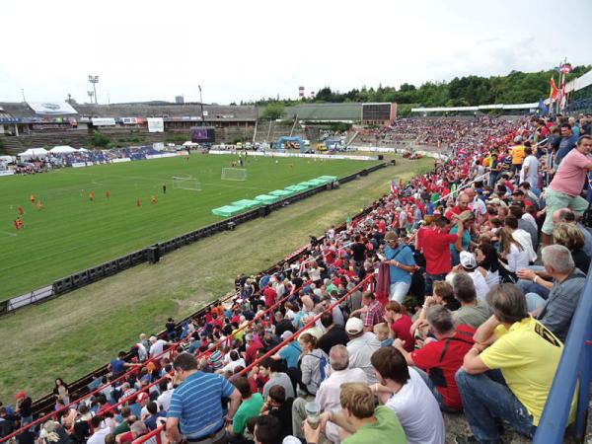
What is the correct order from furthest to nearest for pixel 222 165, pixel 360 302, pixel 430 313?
pixel 222 165 → pixel 360 302 → pixel 430 313

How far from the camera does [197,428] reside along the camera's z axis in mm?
4605

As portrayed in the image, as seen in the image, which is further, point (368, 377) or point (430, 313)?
point (368, 377)

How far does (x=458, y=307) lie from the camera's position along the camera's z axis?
214 inches

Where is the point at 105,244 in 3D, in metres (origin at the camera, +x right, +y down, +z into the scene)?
(-11.74, 1.36, 24.86)

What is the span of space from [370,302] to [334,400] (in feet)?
11.1

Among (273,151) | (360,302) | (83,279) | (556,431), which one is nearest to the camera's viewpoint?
(556,431)

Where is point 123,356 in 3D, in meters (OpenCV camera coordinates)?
(-5.27, 4.12, 12.38)

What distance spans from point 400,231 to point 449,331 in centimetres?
1153

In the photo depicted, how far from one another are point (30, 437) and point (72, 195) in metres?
35.2

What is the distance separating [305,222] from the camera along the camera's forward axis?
29.2 m

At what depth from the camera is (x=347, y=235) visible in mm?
19625

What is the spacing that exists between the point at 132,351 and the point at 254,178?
120 ft

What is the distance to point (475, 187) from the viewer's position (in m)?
14.3

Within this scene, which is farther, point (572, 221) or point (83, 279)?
point (83, 279)

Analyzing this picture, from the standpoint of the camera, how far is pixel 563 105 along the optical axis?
30969mm

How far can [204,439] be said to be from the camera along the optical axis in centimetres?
467

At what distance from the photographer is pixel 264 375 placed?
20.3 feet

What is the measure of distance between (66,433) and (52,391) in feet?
16.2

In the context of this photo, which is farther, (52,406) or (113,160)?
(113,160)

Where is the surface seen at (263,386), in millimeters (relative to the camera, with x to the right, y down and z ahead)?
(-473, 2423, 5965)

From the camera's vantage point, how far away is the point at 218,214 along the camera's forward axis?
30.4 meters

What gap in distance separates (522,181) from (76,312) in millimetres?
17486
